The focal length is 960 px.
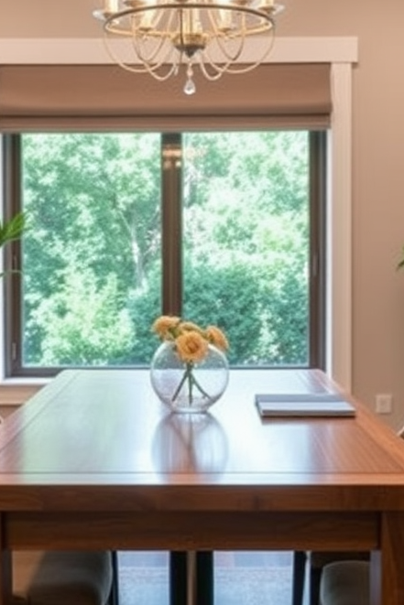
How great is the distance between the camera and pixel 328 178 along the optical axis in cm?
494

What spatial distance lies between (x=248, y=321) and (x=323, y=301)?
405 millimetres

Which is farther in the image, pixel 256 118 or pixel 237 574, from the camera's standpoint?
pixel 256 118

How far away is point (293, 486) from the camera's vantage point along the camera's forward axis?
67.1 inches

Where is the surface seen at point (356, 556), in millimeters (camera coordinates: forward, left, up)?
(2503, -405, -667)

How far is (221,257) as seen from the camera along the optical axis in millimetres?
5031

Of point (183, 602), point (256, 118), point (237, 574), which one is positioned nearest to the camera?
point (183, 602)

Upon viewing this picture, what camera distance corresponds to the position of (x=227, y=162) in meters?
5.01

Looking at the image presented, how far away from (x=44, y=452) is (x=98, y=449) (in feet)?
0.38

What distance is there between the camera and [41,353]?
16.5 feet

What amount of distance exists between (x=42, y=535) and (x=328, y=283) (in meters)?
3.37

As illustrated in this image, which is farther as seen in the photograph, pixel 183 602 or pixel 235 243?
pixel 235 243

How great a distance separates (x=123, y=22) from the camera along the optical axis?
392 centimetres

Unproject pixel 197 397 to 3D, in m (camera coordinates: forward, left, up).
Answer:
(2.63, 0.01, -0.26)

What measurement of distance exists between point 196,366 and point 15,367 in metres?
2.65

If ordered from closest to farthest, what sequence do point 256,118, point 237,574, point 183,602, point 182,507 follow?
point 182,507, point 183,602, point 237,574, point 256,118

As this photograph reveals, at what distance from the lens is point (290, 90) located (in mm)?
4791

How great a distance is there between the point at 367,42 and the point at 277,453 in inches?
131

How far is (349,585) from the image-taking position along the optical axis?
2.15 meters

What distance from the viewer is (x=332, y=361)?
16.0ft

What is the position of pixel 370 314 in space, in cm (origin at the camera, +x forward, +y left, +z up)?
(488, -85, -6)

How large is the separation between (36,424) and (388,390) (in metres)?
2.82

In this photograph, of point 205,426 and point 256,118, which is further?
point 256,118
